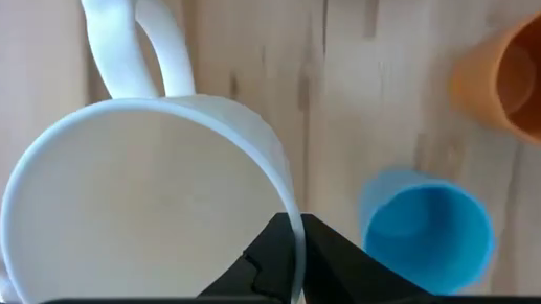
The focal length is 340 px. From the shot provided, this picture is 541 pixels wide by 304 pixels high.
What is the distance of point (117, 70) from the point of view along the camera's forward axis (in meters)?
0.12

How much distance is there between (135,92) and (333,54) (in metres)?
0.26

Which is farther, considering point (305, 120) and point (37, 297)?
point (305, 120)

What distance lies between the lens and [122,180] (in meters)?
0.13

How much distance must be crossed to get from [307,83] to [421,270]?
0.20m

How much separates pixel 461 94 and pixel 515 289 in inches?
8.97

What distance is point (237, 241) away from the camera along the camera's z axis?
143 mm

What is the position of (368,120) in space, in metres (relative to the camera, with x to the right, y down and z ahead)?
(0.100, -0.032, 0.351)

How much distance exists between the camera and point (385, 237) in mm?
301

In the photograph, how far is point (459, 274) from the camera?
250 mm

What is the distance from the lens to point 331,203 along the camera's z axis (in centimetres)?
36.6

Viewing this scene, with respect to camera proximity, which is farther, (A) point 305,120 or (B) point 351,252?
(A) point 305,120

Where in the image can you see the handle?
(135, 30)

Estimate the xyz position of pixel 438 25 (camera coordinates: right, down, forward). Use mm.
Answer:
(162, -122, 333)

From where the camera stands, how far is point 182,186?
146mm

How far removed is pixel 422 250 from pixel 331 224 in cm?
10.5

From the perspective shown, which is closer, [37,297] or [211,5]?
[37,297]

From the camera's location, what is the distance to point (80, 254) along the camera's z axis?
0.12m
